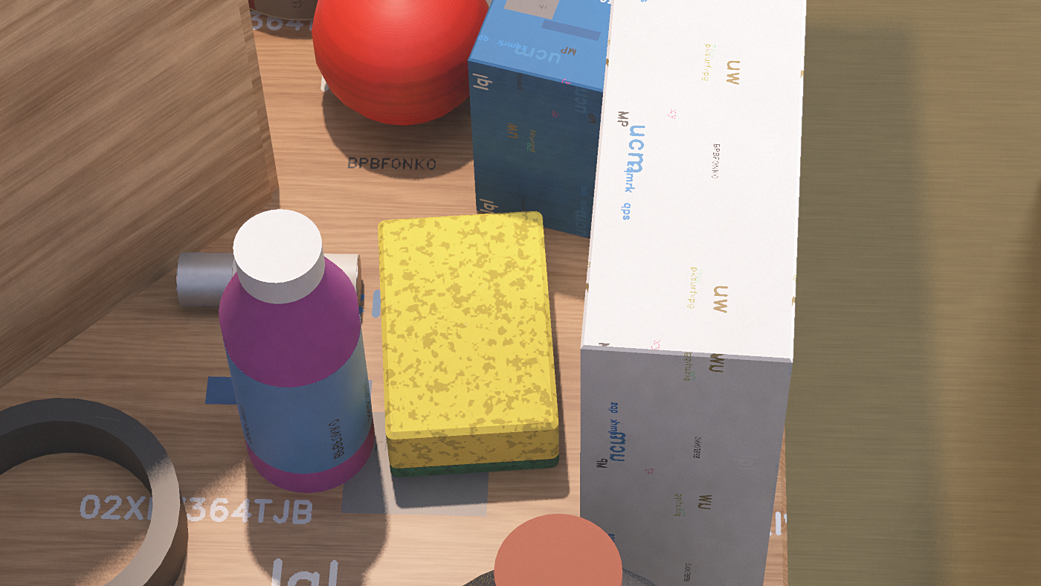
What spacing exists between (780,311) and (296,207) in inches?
16.59

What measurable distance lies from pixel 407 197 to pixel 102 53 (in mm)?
178

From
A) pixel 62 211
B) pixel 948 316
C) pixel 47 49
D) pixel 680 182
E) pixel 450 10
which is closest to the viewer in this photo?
pixel 680 182

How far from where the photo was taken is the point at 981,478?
1840 millimetres

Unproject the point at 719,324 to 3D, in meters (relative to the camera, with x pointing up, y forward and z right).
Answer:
(-0.008, 0.652, 0.050)

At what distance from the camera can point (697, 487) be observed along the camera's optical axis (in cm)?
70.4

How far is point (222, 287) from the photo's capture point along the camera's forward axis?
1002 mm

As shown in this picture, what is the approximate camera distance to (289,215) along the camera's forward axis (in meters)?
0.884

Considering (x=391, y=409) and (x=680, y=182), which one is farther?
(x=391, y=409)

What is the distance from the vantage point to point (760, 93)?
69.1cm

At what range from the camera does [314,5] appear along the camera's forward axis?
1.083 metres

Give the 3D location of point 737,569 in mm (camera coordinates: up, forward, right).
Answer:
(-79, 742, 62)

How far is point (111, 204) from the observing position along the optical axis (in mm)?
969

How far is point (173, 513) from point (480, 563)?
11.4cm

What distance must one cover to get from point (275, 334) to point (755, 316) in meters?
0.276

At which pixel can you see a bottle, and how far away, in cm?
(296,356), 89.4 cm

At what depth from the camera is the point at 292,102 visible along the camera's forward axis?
1.072 metres

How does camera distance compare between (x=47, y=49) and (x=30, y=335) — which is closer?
(x=47, y=49)
